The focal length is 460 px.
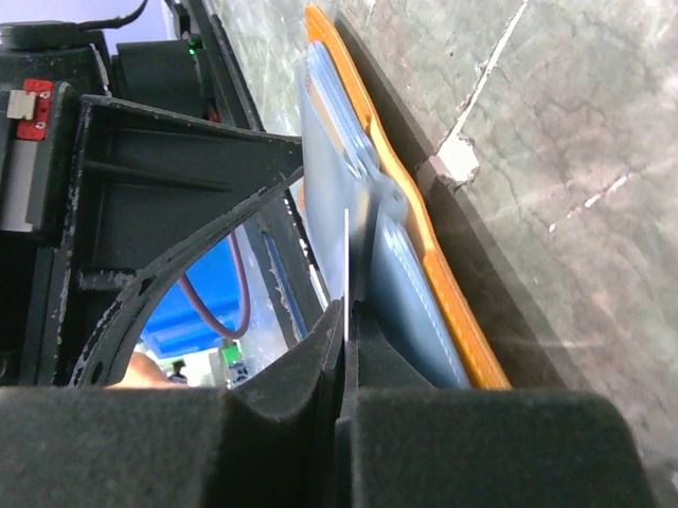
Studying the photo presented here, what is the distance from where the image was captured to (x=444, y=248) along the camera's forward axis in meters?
0.125

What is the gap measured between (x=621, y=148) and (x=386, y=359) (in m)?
0.057

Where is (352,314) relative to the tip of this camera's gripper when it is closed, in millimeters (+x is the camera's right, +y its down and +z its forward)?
(0, -1, -20)

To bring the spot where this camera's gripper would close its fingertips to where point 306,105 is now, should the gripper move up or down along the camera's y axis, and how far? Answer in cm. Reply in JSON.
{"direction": "up", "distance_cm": 7.3}

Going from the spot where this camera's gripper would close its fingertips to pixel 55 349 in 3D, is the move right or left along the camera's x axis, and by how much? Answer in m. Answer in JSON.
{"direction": "left", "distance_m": 0.091}

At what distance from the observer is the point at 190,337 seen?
22.34 inches

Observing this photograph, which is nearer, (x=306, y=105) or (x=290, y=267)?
(x=306, y=105)

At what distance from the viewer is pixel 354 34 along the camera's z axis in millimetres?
145

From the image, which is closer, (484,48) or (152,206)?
(484,48)

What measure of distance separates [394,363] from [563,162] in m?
0.050

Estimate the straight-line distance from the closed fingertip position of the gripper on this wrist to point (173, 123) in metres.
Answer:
0.095

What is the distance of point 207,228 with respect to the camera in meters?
0.172

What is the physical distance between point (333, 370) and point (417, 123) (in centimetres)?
7.1

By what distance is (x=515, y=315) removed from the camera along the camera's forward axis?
0.338ft

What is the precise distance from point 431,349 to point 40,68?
30.0 centimetres

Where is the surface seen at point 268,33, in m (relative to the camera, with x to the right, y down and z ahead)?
(-0.035, -0.109, 0.229)

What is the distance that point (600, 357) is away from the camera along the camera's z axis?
0.083 meters

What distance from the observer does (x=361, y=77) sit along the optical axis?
147 mm

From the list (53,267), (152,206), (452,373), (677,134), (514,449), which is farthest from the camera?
(152,206)

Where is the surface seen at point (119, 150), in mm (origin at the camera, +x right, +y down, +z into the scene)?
(-80, -38, 173)

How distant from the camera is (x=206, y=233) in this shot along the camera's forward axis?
0.172 m

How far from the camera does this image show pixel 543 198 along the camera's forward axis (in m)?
0.087

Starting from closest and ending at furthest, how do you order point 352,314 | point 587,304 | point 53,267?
point 587,304 < point 352,314 < point 53,267

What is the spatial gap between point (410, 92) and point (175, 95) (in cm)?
26.7

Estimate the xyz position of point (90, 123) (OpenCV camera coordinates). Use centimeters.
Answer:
(-8.4, -4.4, 16.0)
